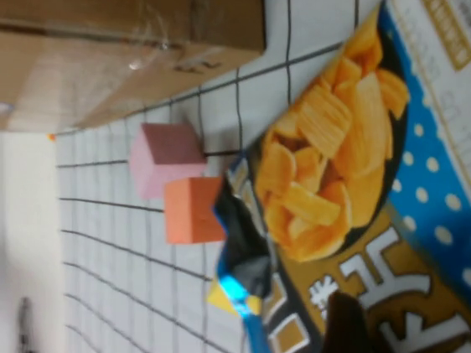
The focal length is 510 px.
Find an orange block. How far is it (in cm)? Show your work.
Position in the image: (193, 222)
Edges: (192, 177), (196, 243)
Apparent size = sqrt((196 - 192)^2 + (243 - 177)^2) = 66 px
Physical size ≈ 3.2 cm
Distance = focal length * physical size / apparent size = 510 * 3.2 / 66 = 24.7 cm
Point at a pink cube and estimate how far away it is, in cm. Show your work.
Position in the image: (166, 154)
Edges: (130, 168), (198, 143)
Apparent size = sqrt((198 - 130)^2 + (168 - 143)^2) = 72 px
Physical size ≈ 4.5 cm
Distance = focal length * physical size / apparent size = 510 * 4.5 / 72 = 31.9 cm
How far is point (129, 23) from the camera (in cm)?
20.7
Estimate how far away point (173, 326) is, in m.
0.343
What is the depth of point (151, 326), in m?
0.371
